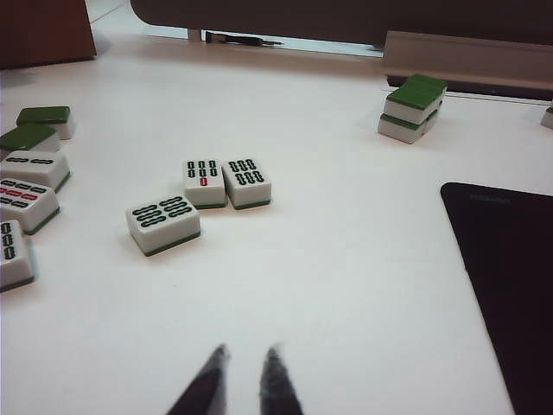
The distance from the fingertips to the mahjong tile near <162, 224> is 19.4 centimeters.
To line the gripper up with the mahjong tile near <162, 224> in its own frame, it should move 7.7 centimeters left and 6.2 centimeters down.
